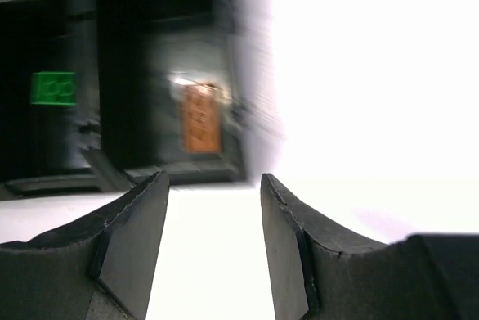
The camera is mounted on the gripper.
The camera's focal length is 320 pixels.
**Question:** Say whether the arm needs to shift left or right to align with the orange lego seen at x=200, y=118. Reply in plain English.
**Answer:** Should be left.

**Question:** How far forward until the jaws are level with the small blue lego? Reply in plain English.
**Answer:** I'd need a view that shows the small blue lego, and this one doesn't.

